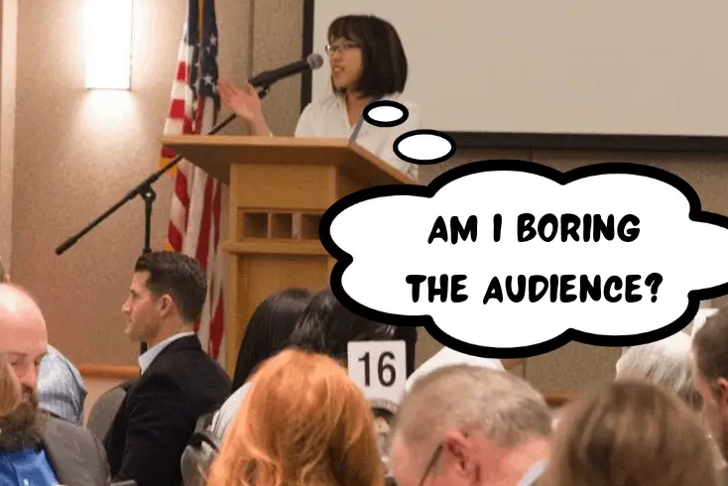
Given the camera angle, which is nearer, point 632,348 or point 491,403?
point 491,403

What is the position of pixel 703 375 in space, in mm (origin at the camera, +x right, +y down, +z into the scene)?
(732, 285, 6081)

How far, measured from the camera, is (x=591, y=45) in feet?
47.1

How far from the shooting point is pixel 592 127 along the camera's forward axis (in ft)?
47.0

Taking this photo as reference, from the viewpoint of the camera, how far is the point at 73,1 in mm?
15276

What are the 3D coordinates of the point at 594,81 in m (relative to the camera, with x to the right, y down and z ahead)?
(1.17, -0.82, 14.33)

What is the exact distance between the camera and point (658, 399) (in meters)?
3.76

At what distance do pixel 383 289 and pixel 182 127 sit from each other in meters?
5.72

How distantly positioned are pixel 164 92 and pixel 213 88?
1056mm

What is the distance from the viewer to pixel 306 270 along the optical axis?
915cm

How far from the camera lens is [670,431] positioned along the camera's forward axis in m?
3.66

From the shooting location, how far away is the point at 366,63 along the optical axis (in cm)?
1209

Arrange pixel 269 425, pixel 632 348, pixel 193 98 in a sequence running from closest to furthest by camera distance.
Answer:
pixel 269 425
pixel 632 348
pixel 193 98

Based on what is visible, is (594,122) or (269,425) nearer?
(269,425)

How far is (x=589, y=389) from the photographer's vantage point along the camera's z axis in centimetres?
388

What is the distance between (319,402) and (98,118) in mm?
10667

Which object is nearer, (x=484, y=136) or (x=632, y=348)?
(x=632, y=348)

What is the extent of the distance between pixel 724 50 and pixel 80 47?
3527 millimetres

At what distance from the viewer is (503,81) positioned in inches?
567

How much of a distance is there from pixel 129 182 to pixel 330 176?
20.4 ft

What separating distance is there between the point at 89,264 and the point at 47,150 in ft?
2.17

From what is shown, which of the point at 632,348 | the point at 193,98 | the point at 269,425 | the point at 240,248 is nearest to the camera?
the point at 269,425

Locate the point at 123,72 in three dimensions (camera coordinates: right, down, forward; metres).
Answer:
(-1.29, -0.91, 15.14)
